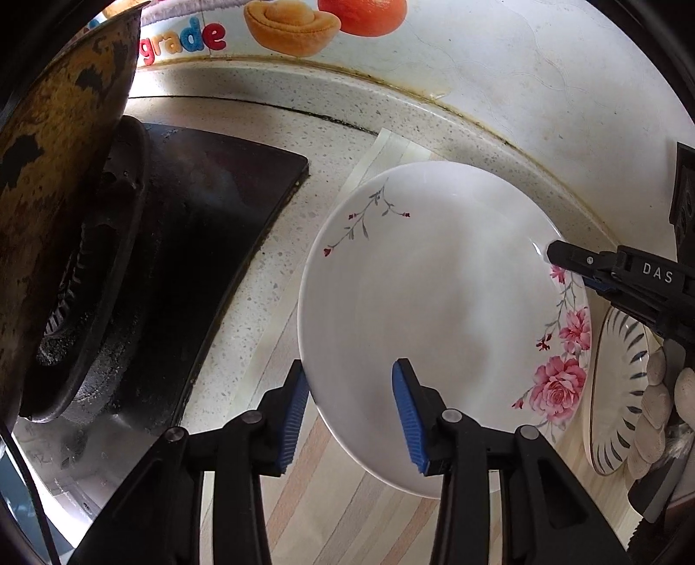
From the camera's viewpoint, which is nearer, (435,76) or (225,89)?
(435,76)

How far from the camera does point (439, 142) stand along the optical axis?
21.4cm

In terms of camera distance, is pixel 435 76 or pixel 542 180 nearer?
pixel 435 76

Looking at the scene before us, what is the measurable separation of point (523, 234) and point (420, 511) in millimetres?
224

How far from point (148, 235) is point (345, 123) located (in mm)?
209

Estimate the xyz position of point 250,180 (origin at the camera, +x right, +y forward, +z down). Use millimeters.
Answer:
(-79, 191, -92)

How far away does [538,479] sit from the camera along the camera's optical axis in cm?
4.4

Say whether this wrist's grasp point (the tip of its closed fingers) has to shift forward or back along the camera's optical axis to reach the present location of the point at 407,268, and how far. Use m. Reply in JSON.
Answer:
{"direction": "forward", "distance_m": 0.034}

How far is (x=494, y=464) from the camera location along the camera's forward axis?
6.1 centimetres

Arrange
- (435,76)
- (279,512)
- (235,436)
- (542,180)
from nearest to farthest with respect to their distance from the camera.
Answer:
(235,436)
(279,512)
(435,76)
(542,180)

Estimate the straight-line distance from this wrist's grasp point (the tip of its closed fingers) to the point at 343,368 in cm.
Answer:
0.7

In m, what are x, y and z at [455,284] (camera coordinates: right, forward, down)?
(0.072, 0.168, -0.006)

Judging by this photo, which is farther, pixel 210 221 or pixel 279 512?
pixel 210 221

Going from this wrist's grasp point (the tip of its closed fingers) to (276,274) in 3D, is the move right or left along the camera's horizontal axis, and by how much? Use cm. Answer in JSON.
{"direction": "left", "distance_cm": 4.9}

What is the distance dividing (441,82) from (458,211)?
0.409ft

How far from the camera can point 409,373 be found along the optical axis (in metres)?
0.104

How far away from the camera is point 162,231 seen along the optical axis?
0.166m

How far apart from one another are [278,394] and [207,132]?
25.4 cm

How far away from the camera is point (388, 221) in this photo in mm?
164

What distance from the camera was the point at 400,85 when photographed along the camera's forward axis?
0.186 meters

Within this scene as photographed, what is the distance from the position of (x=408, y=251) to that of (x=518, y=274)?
3.59 inches

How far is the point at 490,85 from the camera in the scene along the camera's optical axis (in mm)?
146

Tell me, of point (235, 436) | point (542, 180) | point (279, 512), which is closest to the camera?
point (235, 436)

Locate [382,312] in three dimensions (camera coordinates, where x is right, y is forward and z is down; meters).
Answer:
(0.020, 0.156, 0.011)

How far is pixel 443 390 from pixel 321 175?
185 mm

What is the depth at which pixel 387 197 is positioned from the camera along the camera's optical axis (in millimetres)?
162

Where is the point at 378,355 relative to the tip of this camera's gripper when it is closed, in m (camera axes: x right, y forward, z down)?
(0.017, 0.018, 0.000)
